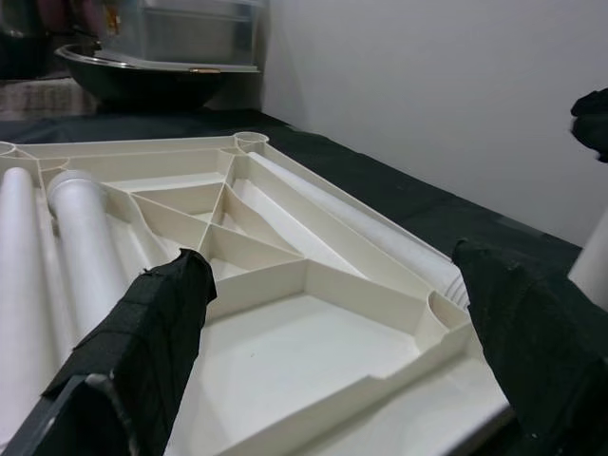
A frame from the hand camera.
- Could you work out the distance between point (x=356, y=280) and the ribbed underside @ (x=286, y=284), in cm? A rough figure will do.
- They're about 5 cm apart.
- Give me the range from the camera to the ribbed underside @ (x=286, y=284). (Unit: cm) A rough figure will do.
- Looks like 27 cm.
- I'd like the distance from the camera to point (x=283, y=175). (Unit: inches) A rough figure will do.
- Point (x=283, y=175) sits about 17 in away.
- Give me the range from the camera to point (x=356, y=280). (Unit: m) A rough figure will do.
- About 0.27 m from the camera.
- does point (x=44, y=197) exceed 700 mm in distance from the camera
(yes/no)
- No
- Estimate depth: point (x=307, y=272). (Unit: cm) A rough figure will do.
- Estimated at 27 cm.
